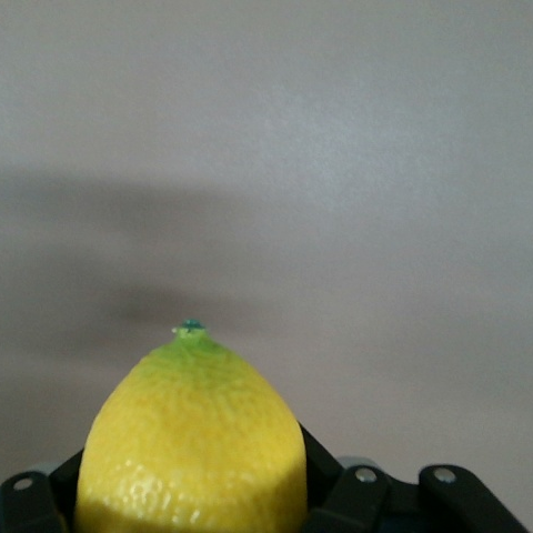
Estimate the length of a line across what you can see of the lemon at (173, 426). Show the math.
Real size ≈ 5.3 cm
Edges: (92, 426), (299, 426)
Apparent size = 299 − 92 = 207 px
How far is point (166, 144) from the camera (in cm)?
32.0
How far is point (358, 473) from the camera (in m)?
0.106
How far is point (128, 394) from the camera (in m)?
0.107
